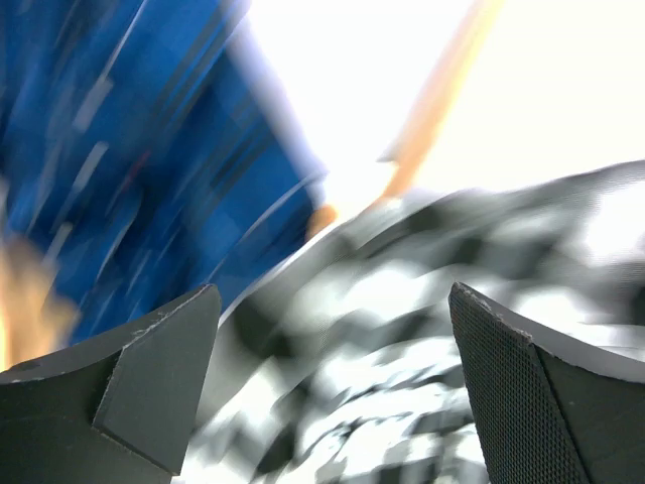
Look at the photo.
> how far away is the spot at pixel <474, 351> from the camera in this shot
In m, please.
0.122 m
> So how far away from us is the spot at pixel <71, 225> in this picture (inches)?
17.1 in
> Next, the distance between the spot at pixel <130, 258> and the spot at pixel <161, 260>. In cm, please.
3.7 cm
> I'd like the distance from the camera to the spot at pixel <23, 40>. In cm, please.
29.9 cm
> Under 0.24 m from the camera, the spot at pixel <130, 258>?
No
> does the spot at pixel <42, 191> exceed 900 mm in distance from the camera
No
